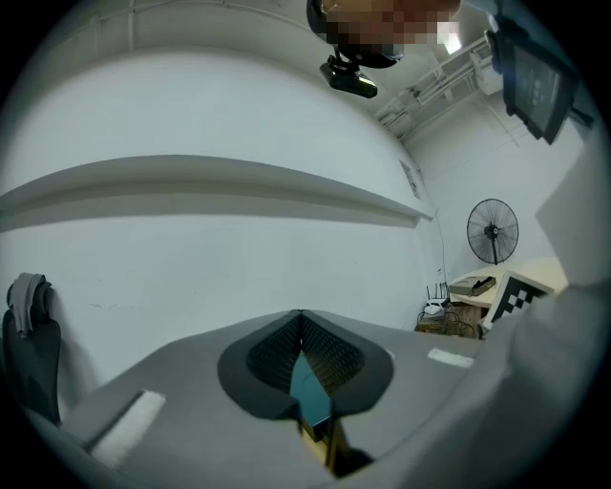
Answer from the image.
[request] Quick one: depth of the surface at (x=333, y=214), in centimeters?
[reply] approximately 88 cm
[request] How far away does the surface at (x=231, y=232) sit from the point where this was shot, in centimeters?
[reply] approximately 56 cm
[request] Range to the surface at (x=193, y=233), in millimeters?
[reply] approximately 481 mm
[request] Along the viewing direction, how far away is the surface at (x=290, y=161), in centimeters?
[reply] approximately 59 cm
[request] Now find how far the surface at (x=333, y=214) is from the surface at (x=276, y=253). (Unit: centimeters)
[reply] approximately 45 cm
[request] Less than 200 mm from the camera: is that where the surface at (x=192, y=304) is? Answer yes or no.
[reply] no
